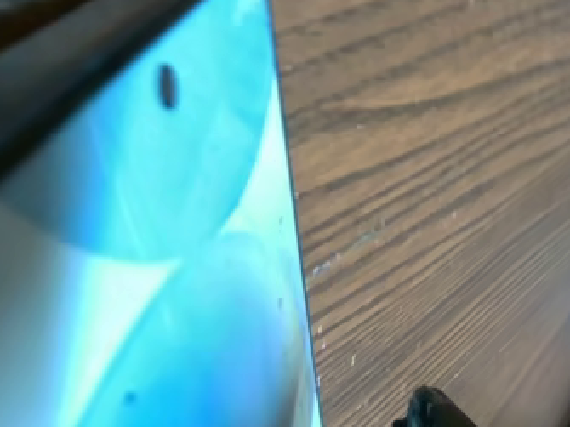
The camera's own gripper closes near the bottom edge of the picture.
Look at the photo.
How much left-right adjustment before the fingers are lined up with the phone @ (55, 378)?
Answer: Left: 2.2 cm.
